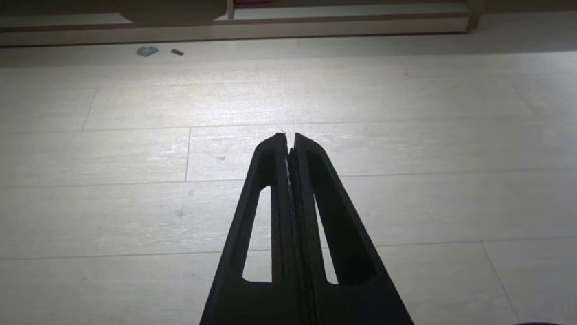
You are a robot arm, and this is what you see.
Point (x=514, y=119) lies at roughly 124 cm from the camera.
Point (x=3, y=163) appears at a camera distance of 102 cm.
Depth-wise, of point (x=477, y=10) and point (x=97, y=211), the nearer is point (x=97, y=211).
